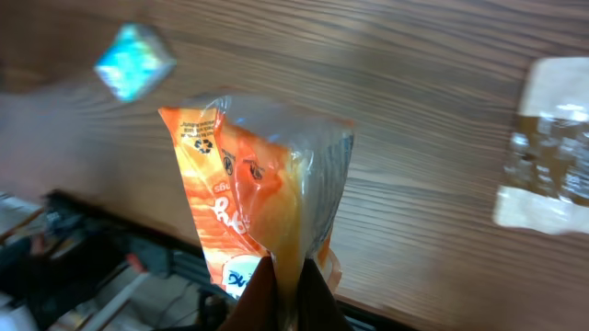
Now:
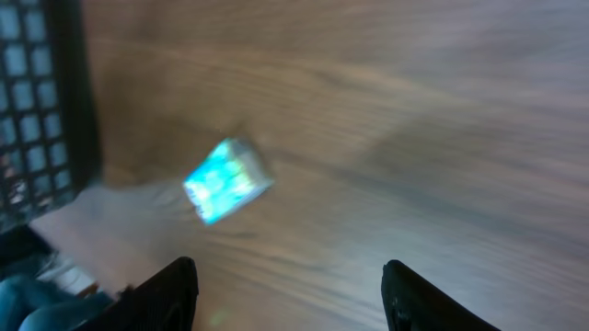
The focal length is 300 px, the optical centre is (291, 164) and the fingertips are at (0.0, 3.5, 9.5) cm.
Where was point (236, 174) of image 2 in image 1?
[143, 52]
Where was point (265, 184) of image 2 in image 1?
[171, 62]
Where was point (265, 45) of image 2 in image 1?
out of view
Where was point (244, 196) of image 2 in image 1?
[154, 71]
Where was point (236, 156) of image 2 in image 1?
[141, 38]
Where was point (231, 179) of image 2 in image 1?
[140, 57]
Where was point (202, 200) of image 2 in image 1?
[115, 79]
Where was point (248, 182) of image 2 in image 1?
[155, 59]
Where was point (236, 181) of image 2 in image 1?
[144, 58]
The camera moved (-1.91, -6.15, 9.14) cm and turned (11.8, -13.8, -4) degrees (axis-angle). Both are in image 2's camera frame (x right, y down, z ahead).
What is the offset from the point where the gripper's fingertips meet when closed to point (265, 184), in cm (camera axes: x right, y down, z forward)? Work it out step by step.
Match in image 1: (171, 62)
Lens distortion: small
Without the rotation = (171, 62) rotated by (-11.8, 13.8, 4) degrees = (257, 127)
Parallax in y = 127 - 184 = -57 px
Pixels from centre = 127 - 164 = -37 px
Depth = (focal length * move down - pixels from centre * move ahead) / parallax = (300 * (-6.15) - (-37) * 9.14) / (-57) = (-1845 - (-338.18)) / (-57) = -1506.82 / (-57) = 26.4 cm
Right of the camera = (x - centre x) * depth / focal length = (265 - 291) * 26.4 / 300 = -2.3 cm
Down from the camera = (y - centre y) * depth / focal length = (184 - 164) * 26.4 / 300 = 1.8 cm
Offset = (right, down, depth) - fingertips = (-2.3, 1.8, 26.4) - (0.0, 3.5, 9.5) = (-2.3, -1.7, 16.9) cm
Would closing now pinch that exact spot? no
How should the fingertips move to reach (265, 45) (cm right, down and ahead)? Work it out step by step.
Match in image 1: out of view, so can't triangulate
Estimated depth ≈ 23.0 cm
Right of the camera = (x - centre x) * depth / focal length = (265 - 291) * 23.0 / 300 = -2.0 cm
Down from the camera = (y - centre y) * depth / focal length = (45 - 164) * 23.0 / 300 = -9.1 cm
Offset = (right, down, depth) - fingertips = (-2.0, -9.1, 23.0) - (0.0, 3.5, 9.5) = (-2.0, -12.6, 13.5) cm
Would closing now pinch that exact spot? no
